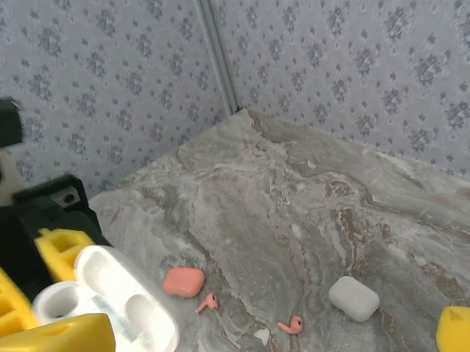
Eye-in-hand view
Q1. Which vertical rule-of-thirds line is the white closed case near (353, 297) nearer to: left or right?
A1. right

Q2. Would taping a card over the right half of the image leave the white closed case near (353, 297) mostly uncovered?
A2. no

